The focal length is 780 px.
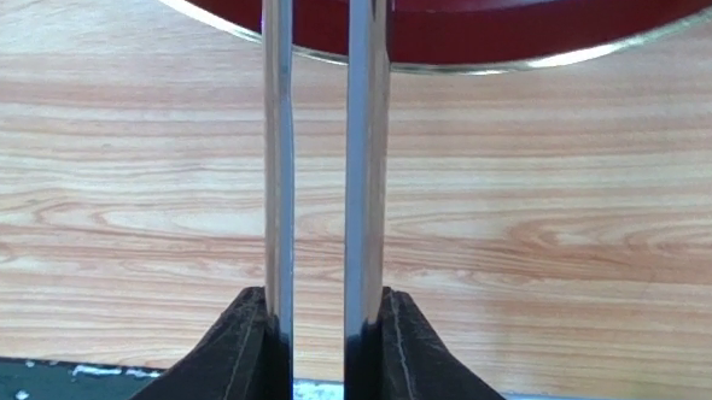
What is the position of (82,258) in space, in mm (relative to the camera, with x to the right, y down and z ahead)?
(-108, 23, 301)

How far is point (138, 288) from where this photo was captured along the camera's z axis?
305 millimetres

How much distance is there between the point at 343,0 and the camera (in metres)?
0.231

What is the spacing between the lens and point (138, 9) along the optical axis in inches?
9.71

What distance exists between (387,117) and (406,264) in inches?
2.31

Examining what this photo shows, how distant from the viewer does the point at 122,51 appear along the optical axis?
10.02 inches

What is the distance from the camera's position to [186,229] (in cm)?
28.8

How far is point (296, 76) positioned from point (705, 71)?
0.409ft

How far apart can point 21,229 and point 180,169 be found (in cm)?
7.5

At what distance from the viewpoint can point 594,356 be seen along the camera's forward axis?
11.65 inches

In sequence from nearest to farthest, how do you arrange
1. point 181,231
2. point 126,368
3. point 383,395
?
1. point 383,395
2. point 181,231
3. point 126,368

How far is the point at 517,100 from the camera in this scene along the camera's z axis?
24.9 centimetres

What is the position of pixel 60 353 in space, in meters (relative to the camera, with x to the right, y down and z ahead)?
(-0.127, 0.066, 0.328)

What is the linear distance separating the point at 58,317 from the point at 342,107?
0.156 meters

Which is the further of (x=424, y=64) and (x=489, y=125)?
(x=489, y=125)

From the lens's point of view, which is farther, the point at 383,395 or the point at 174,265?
the point at 174,265

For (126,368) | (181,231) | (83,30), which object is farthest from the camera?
(126,368)

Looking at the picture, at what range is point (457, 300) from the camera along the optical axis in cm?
29.0

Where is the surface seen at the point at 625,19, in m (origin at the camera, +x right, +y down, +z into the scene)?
(0.072, -0.048, 0.213)

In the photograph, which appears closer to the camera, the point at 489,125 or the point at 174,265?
the point at 489,125

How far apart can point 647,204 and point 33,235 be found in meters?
0.226

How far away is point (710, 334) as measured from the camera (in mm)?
286

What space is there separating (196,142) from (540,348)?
5.88 inches
